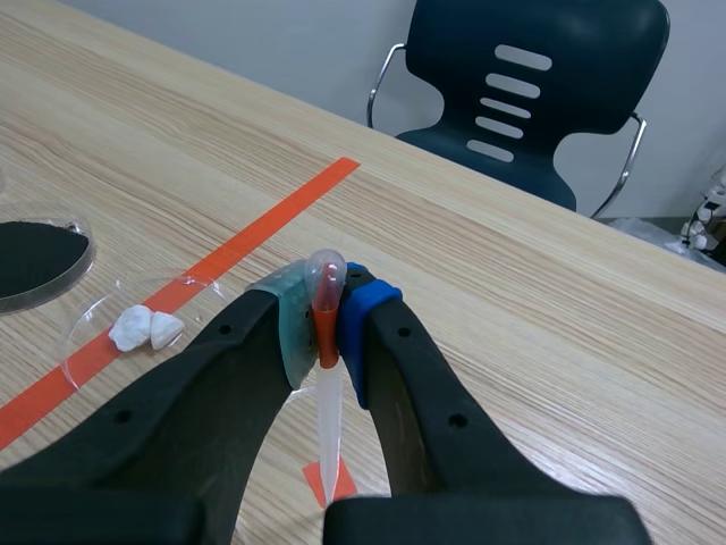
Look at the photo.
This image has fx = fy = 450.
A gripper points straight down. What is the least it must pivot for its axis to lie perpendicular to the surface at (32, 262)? ~2 deg
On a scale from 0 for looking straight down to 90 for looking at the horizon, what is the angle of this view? ~44 deg
